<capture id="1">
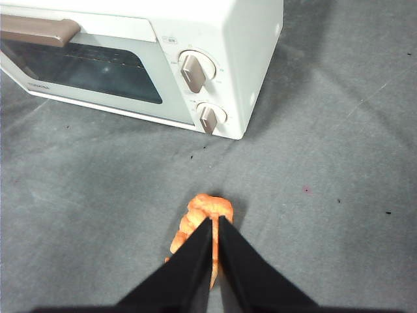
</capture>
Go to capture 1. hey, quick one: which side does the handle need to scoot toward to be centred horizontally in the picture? right
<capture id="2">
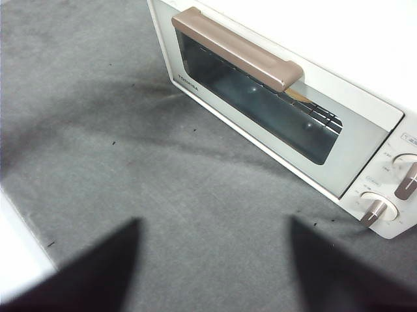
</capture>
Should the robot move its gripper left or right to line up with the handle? right
